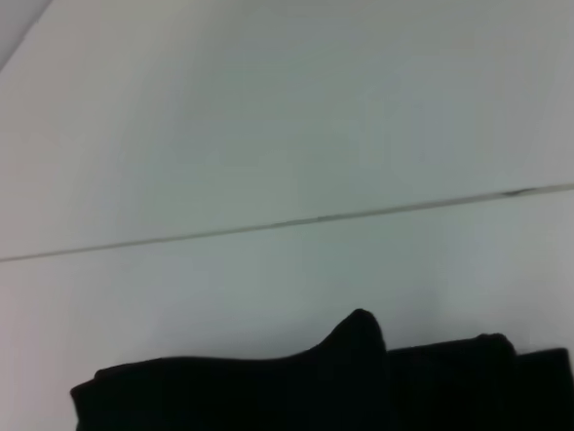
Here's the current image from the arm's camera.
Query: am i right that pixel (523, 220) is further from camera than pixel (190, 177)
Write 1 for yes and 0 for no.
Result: 0
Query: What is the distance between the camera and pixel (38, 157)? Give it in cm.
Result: about 62cm
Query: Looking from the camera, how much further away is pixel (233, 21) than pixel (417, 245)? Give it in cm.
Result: about 28cm
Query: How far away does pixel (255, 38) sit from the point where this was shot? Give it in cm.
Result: about 55cm
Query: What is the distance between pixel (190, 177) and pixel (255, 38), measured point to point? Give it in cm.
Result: about 17cm
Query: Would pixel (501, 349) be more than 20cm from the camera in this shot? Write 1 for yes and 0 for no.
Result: 1
